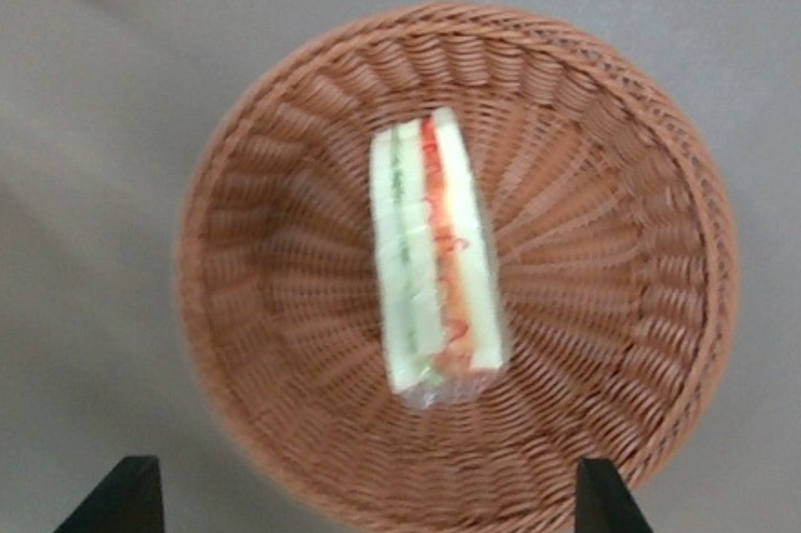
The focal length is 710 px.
1. The sandwich located at (432,266) less wide than 0.025 metres?
No
2. I'm wondering how far the sandwich located at (432,266) is from the round reddish-brown basket located at (605,144). (in metres) Number only.
0.137
3. Compare the depth of the round reddish-brown basket located at (605,144) and the sandwich located at (432,266); which is closer to the camera?
sandwich
